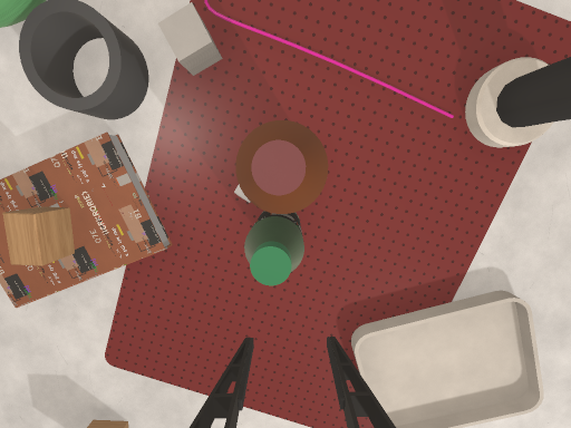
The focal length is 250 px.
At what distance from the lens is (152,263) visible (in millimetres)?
328

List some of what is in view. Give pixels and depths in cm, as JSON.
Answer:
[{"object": "tray", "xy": [453, 362], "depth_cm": 34.1}, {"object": "bottle", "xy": [272, 253], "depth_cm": 18.0}, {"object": "block", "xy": [190, 39], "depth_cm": 24.6}, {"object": "book", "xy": [97, 215], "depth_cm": 29.9}]

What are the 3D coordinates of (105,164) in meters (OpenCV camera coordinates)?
(-0.206, -0.057, 0.288)

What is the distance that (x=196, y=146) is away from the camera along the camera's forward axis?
0.301m

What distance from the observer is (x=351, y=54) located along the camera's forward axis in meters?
0.280

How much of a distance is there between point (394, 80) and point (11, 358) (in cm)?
62.7

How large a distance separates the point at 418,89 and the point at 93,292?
48.0 cm

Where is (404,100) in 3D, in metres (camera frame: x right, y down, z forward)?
(0.136, -0.129, 0.288)

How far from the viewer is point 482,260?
1.046 feet

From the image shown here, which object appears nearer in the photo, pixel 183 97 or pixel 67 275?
pixel 183 97

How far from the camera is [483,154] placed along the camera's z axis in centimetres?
29.6

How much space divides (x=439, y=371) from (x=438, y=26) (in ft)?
1.404

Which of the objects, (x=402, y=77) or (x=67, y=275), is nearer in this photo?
(x=402, y=77)

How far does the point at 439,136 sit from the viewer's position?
0.294 meters

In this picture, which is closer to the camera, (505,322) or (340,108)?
(340,108)

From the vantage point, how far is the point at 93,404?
36.8 cm

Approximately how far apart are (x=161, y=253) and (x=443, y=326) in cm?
38.1

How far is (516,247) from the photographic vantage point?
31.5 cm
